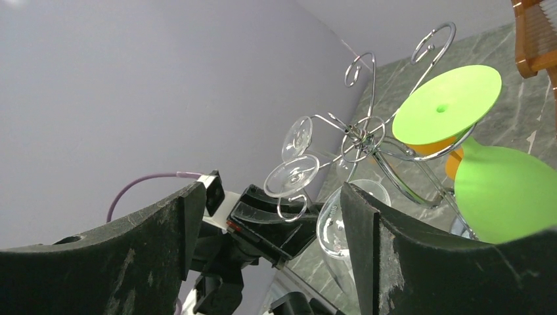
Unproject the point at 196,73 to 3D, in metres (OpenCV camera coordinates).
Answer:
(-0.225, -0.215, 0.737)

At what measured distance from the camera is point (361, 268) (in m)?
0.111

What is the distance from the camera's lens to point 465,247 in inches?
2.49

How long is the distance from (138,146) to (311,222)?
0.522 m

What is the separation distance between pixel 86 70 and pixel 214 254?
523 mm

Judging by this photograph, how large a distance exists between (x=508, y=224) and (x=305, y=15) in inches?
32.28

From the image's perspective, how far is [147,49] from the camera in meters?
0.685

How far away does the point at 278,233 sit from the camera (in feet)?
1.161

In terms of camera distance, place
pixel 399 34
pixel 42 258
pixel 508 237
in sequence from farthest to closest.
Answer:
1. pixel 399 34
2. pixel 508 237
3. pixel 42 258

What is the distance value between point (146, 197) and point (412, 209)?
610 mm

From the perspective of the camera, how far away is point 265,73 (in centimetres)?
82.0

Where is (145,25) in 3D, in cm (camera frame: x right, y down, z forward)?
(-33.4, -31.6, 68.2)

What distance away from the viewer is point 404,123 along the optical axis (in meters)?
0.221

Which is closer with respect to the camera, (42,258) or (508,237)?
(42,258)

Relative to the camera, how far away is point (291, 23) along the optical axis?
2.803ft

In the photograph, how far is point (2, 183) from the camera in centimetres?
57.6

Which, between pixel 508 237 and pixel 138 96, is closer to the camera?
pixel 508 237
